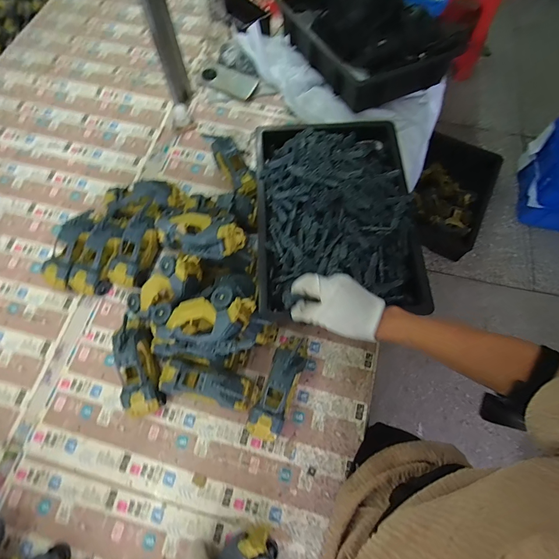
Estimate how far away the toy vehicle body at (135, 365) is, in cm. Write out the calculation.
Edges: (125, 314), (146, 415)
Real size ≈ 19.0 cm
Size in the image = √((146 − 125)² + (415 − 314)²) = 103 px
Focal length ≈ 330 px
Depth = focal length × real size ÷ size in the image = 330 × 19.0 ÷ 103 = 60.9 cm
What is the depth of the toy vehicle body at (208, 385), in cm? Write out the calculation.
Edges: (159, 375), (257, 396)
Real size ≈ 17.7 cm
Size in the image = √((257 − 159)² + (396 − 375)²) = 100 px
Depth = focal length × real size ÷ size in the image = 330 × 17.7 ÷ 100 = 58.4 cm
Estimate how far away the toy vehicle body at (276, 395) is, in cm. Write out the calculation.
Edges: (297, 337), (258, 439)
Real size ≈ 19.4 cm
Size in the image = √((297 − 258)² + (439 − 337)²) = 109 px
Depth = focal length × real size ÷ size in the image = 330 × 19.4 ÷ 109 = 58.7 cm
